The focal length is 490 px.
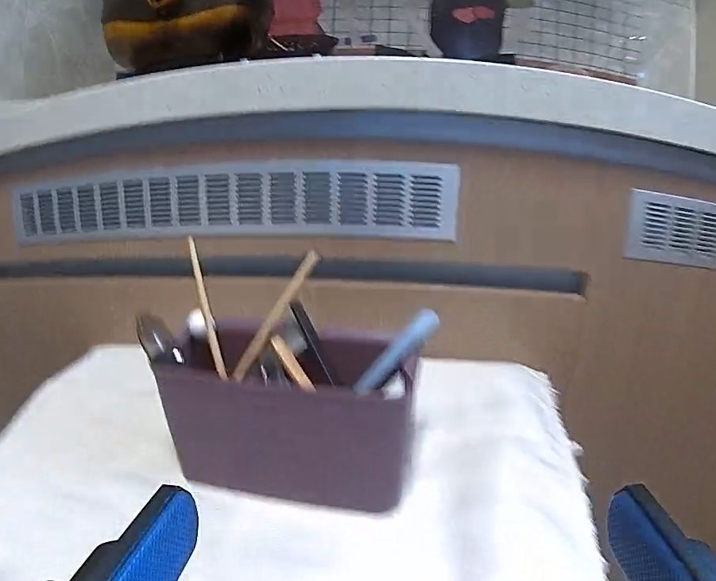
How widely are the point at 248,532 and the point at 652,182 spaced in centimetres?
50.8

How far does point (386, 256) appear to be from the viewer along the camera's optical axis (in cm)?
51.7

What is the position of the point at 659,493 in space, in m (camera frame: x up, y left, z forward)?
(-0.287, -0.437, 0.568)

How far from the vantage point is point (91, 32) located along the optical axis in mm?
895

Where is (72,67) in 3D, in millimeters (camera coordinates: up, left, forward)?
(502, 630, 864)

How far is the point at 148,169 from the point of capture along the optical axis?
51.8cm

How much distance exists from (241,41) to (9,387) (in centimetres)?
67.7

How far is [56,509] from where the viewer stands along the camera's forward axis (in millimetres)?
303

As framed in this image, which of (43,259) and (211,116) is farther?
(43,259)

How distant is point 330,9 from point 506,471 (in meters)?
0.971

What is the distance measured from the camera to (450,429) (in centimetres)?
41.1

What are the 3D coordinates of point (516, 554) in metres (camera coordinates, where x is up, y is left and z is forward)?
(-0.165, -0.098, 0.264)

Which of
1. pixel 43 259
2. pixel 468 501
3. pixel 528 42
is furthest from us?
pixel 528 42

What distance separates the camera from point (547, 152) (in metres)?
0.462

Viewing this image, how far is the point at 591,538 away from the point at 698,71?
1058 millimetres

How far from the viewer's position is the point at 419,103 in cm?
44.2

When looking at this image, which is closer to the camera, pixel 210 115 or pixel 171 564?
pixel 171 564

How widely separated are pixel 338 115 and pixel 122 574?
0.466 meters

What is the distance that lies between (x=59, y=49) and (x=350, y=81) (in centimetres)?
78.9

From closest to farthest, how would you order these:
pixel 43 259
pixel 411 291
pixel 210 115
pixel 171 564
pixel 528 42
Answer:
pixel 171 564, pixel 210 115, pixel 411 291, pixel 43 259, pixel 528 42

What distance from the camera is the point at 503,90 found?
1.399 feet

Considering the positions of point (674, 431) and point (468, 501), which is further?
point (674, 431)

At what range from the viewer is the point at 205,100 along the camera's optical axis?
0.464 m
